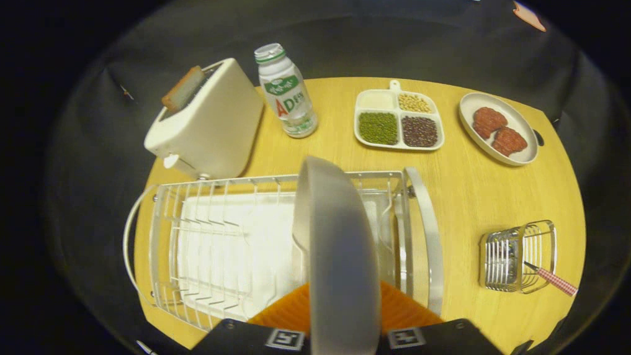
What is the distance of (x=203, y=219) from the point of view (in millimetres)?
314

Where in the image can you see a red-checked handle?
(553, 279)

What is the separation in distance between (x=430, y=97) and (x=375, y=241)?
35.7cm

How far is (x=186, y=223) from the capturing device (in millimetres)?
319

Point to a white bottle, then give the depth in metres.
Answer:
(286, 92), 0.247 metres

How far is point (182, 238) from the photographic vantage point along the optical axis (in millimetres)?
309

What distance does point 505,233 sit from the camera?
6.87 inches

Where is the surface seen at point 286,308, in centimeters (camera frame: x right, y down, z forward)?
(-1.8, 7.7, 8.4)

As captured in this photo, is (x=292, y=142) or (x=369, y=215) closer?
(x=369, y=215)

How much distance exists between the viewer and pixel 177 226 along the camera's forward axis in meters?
0.320

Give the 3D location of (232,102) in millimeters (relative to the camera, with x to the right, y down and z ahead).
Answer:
(-135, -139, 285)

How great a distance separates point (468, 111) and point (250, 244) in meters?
0.494

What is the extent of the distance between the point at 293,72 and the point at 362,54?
335 mm

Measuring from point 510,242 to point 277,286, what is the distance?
0.335 metres

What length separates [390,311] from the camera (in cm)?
7.4

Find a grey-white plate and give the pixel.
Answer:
[336,265]

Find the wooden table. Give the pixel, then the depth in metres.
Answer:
[473,197], 0.247 metres

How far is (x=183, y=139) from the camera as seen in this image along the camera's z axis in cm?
21.0

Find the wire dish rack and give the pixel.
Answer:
(224,241)

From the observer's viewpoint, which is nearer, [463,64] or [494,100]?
[494,100]

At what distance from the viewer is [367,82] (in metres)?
0.401

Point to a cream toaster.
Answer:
(206, 123)
